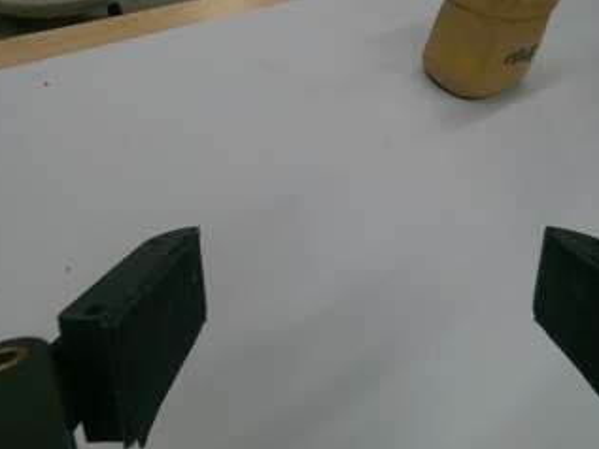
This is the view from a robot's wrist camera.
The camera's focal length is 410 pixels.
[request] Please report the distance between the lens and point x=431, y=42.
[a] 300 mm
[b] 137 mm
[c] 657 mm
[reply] a
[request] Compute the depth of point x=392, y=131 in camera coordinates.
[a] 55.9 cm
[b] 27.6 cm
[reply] b
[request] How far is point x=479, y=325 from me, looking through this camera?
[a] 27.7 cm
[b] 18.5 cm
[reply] b
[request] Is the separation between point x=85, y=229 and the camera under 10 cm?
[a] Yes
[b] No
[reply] b
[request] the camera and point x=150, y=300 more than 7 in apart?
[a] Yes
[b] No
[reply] b
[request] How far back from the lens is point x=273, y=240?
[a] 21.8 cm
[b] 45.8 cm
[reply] a
